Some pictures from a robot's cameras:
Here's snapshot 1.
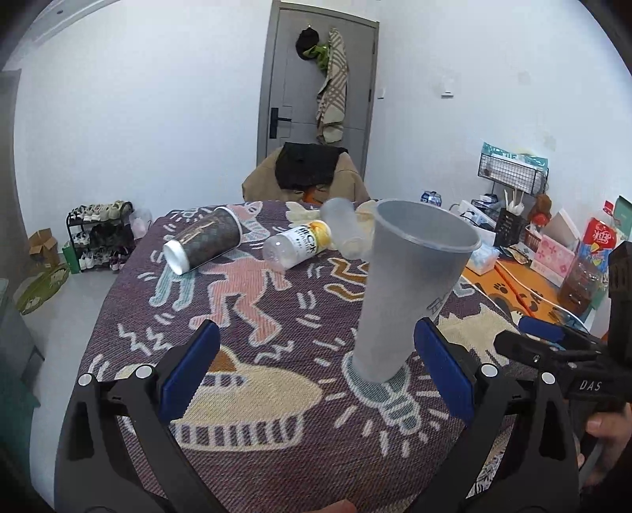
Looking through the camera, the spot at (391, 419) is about 19.7 cm away.
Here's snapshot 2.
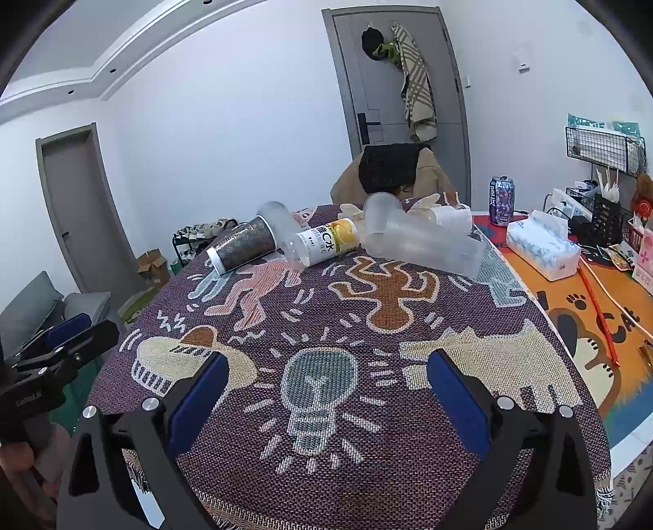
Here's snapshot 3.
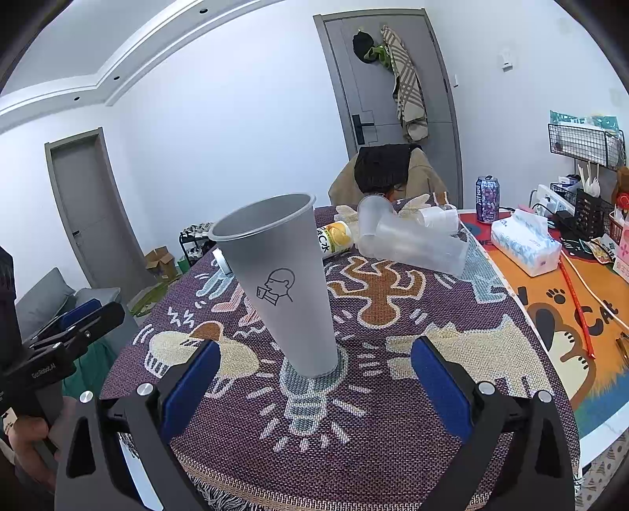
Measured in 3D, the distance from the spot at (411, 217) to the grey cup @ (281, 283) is 37.7 cm.
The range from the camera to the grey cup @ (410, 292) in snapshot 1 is 15.8 cm.
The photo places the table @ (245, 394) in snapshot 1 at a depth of 21.1 cm.
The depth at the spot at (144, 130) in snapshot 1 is 127.9 cm.
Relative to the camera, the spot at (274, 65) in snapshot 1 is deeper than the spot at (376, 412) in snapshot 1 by 115.0 cm.
